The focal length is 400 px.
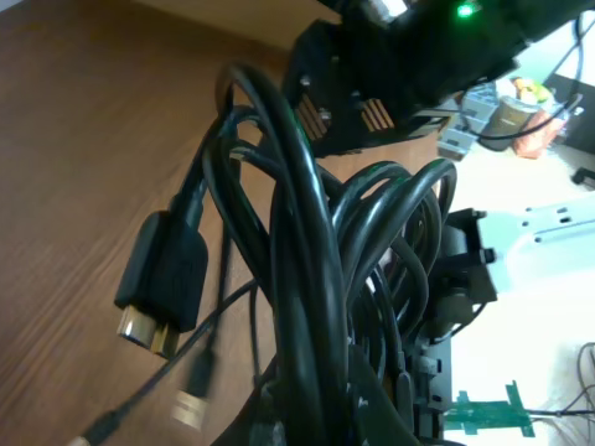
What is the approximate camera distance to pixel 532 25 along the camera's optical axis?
18.9 cm

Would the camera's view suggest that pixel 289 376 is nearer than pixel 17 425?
Yes

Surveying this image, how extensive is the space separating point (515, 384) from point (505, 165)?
1.33m

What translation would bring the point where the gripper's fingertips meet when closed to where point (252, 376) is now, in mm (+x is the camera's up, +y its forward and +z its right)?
(-120, 313, -51)

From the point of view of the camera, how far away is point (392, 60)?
0.20m

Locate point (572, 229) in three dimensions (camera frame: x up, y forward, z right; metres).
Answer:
(-0.005, 0.303, 0.219)

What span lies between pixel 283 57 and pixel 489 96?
168.2 cm

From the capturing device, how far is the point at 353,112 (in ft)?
0.69

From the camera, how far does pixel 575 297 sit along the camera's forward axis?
1703 millimetres

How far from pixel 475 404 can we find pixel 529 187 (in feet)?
4.47

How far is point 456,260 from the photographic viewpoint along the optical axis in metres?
0.34

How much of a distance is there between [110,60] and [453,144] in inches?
78.36

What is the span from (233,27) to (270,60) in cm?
11.5

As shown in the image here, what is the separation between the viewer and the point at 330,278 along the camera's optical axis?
0.08 m

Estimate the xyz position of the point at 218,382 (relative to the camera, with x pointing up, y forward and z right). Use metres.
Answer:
(-0.156, 0.399, -0.076)

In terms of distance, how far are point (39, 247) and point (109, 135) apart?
7.82 inches

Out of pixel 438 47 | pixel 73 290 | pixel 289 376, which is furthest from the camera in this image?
pixel 73 290

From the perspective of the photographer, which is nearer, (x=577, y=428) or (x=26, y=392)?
(x=26, y=392)

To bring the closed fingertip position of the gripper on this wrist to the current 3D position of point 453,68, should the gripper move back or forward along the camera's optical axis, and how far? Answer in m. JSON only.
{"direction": "forward", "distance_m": 0.110}

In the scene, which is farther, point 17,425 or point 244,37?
point 244,37

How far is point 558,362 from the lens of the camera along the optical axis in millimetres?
1476

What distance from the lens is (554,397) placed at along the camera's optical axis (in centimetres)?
138.4

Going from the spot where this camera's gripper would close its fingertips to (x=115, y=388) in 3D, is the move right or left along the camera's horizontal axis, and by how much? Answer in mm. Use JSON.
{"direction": "left", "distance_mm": 173}

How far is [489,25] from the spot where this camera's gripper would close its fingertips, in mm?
186

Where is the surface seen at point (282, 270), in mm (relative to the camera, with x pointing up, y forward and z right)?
(-10, 82, -3)

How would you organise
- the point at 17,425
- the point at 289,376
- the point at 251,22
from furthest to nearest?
1. the point at 251,22
2. the point at 17,425
3. the point at 289,376

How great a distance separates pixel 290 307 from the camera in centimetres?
7.9
